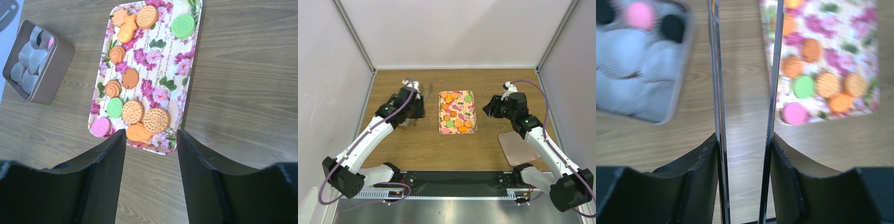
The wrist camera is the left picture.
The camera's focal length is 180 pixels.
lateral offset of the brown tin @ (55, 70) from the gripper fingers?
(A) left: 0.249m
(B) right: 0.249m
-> (A) left: 0.249m
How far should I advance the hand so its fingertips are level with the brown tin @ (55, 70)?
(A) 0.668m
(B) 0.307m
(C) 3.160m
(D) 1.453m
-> (B) 0.307m
